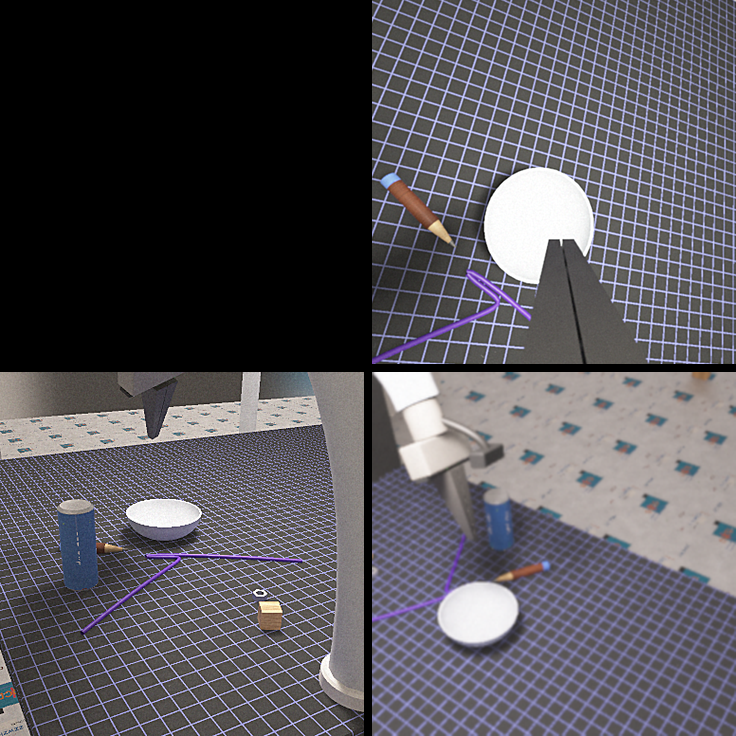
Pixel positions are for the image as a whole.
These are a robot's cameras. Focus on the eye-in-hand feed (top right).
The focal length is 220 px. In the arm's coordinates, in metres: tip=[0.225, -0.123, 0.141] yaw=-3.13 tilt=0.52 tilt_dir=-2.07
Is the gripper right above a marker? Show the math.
Marker: at (415, 206)
Spot straight below the gripper: (514, 226)
Error right in the image ≈ -0.124 m
Error up in the image ≈ 0.026 m
Image right, in the arm's axes = (cos(yaw), sin(yaw)) = (cos(-3.13), sin(-3.13)) = (-1.000, -0.012)
Image up, in the arm's axes = (-sin(yaw), cos(yaw)) = (0.012, -1.000)
Move = error right × image right + error up × image up = -0.124 × (-1.000, -0.012) + 0.026 × (0.012, -1.000) = (0.124, -0.025) m
Goal = tip + move = (0.225, -0.123) + (0.124, -0.025) = (0.349, -0.148) m
Distance to move = √(0.124² + (-0.025)²) = 0.126 m
Lined up (within 0.02 m)? 0.126 ≥ 0.02, so no
